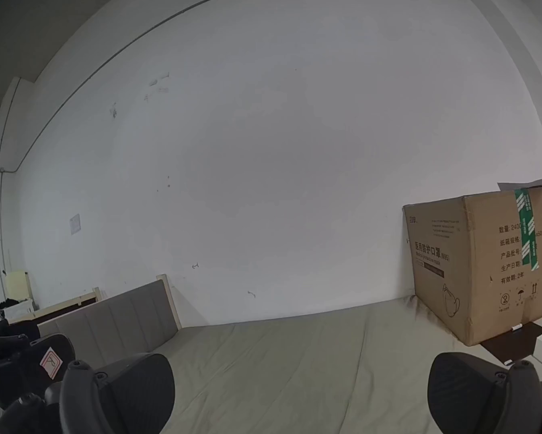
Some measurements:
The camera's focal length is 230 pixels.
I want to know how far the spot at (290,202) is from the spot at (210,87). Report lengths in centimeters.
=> Looks like 98.0 cm.
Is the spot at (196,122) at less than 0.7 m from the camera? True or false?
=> false
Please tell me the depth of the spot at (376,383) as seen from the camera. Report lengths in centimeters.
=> Its depth is about 48.0 cm.
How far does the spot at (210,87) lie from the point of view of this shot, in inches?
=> Approximately 54.9 in.
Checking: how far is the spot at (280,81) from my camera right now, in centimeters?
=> 127.8 cm, roughly.
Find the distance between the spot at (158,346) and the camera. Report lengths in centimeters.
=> I'd say 110.9 cm.
